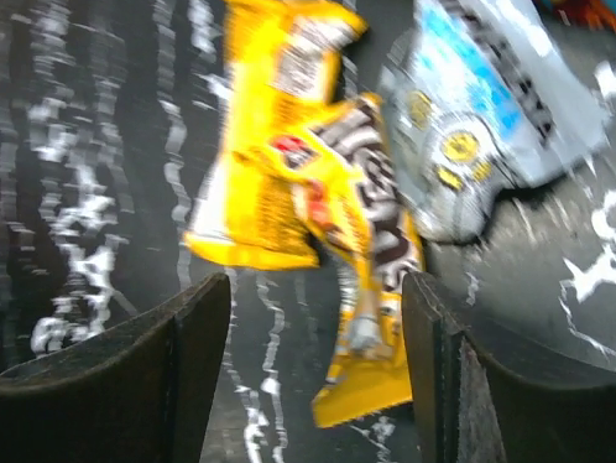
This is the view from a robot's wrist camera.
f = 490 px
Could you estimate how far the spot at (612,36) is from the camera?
16.9 centimetres
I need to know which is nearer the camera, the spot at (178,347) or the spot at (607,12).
the spot at (178,347)
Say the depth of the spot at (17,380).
7.0 centimetres
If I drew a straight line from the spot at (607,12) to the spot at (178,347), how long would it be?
17.7 centimetres
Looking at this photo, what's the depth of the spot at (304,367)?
21.0 centimetres
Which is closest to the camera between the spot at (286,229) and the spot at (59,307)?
the spot at (286,229)
